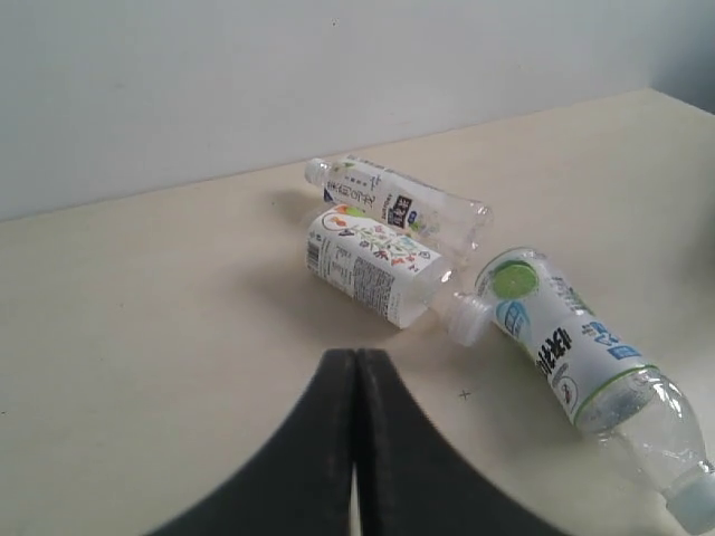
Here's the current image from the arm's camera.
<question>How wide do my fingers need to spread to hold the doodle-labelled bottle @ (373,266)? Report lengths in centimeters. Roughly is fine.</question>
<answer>7cm wide.</answer>
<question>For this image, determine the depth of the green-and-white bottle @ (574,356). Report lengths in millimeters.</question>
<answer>Roughly 381mm.</answer>
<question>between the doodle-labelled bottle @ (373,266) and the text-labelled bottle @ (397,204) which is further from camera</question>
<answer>Farther: the text-labelled bottle</answer>
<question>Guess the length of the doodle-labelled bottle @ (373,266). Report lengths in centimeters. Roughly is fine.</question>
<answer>Roughly 17cm.</answer>
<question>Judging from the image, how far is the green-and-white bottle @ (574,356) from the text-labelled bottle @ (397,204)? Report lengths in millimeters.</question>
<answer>It comes to 222mm.</answer>
